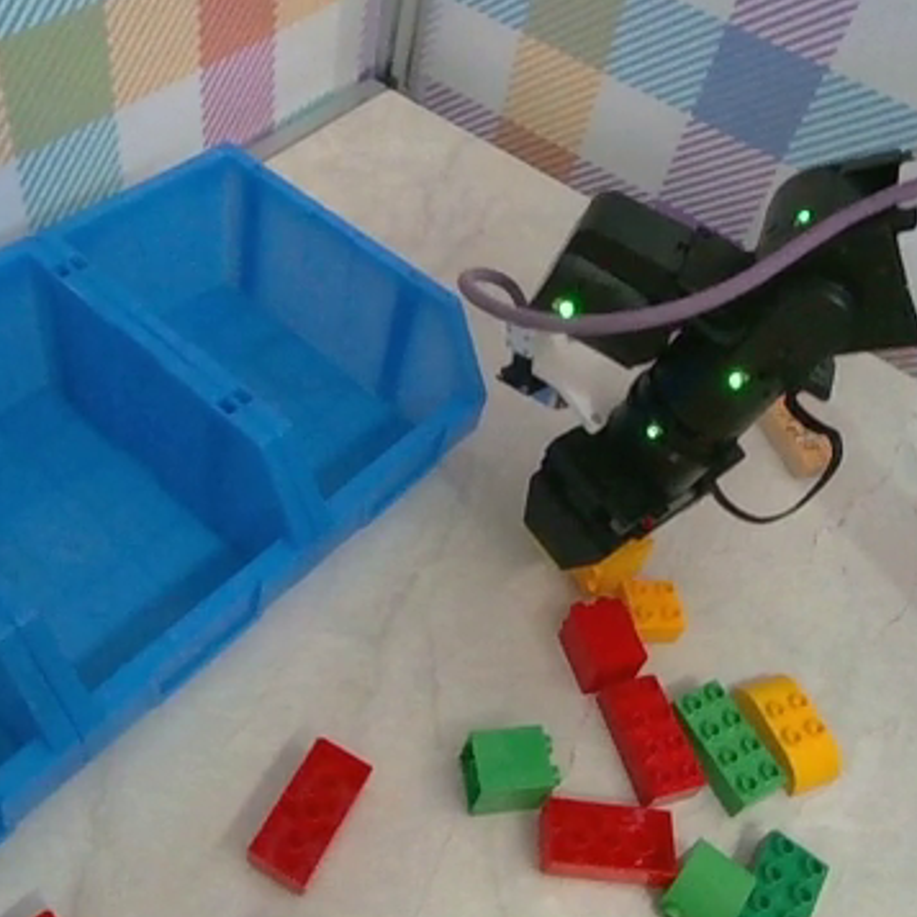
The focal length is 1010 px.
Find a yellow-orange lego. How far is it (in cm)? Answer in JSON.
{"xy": [774, 702], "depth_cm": 56.0}
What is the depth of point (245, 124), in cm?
87.0
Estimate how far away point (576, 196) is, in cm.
88.9
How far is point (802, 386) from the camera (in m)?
0.43
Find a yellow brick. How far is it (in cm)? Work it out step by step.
Pixel: (604, 579)
Edge pixels: (581, 587), (648, 555)
Size in the image = √((648 − 581)² + (587 − 555)²) = 74 px
Physical size ≈ 4.5 cm
Depth = focal length × physical size / size in the image = 1010 × 4.5 / 74 = 61.4 cm
